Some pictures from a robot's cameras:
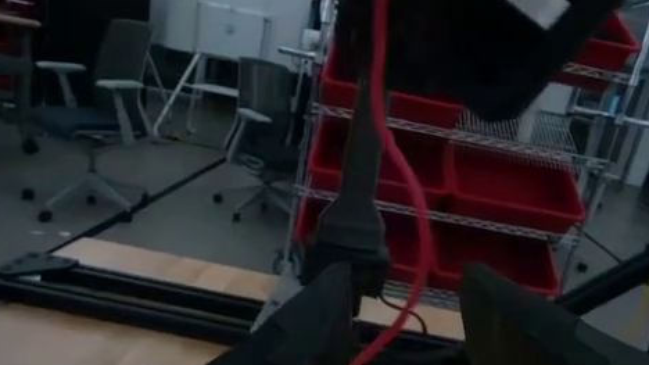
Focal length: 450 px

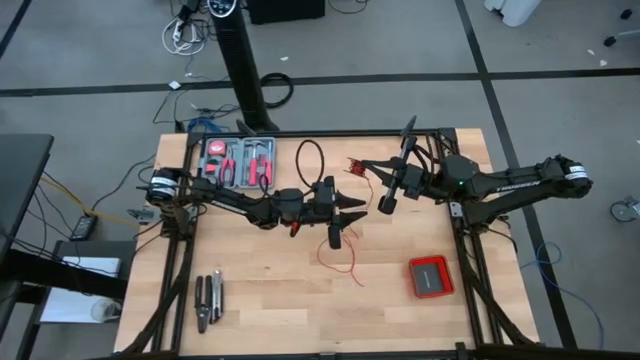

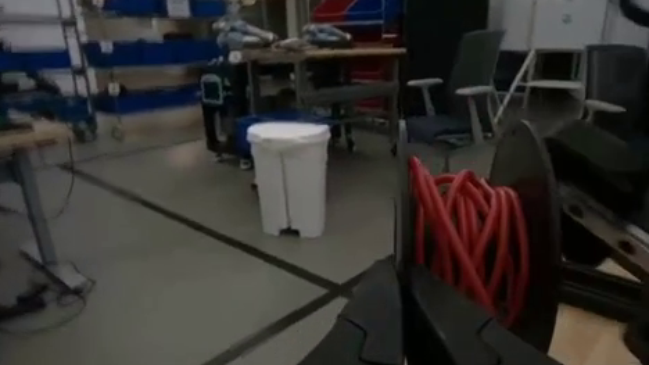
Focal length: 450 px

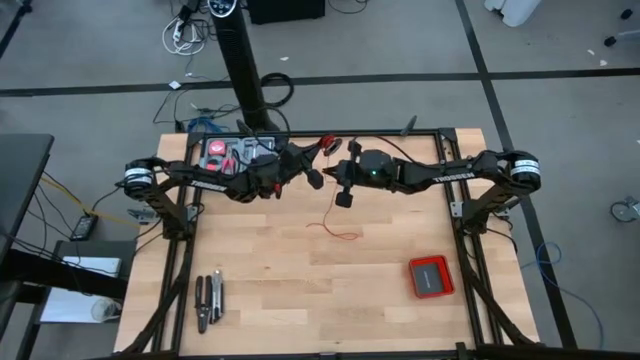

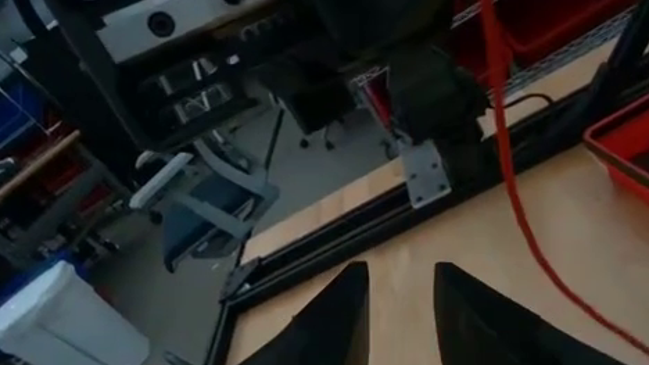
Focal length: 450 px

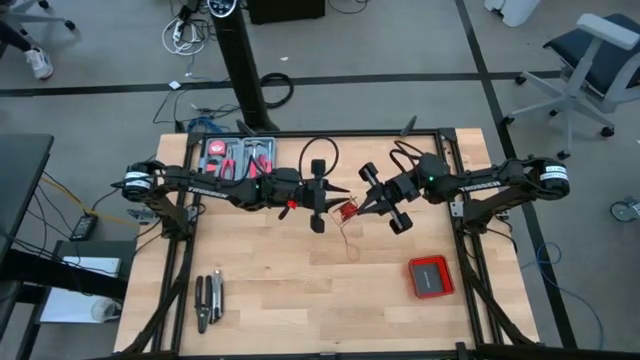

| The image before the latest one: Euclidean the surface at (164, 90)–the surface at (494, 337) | 0.1 m |
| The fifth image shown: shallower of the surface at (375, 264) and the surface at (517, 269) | the surface at (517, 269) |
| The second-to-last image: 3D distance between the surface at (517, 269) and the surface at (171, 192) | 1.4 m |
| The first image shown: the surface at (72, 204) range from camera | 2.8 m |
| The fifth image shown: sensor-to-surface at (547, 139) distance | 0.5 m |
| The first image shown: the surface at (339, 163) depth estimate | 1.8 m |
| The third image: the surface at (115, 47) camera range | 5.1 m |
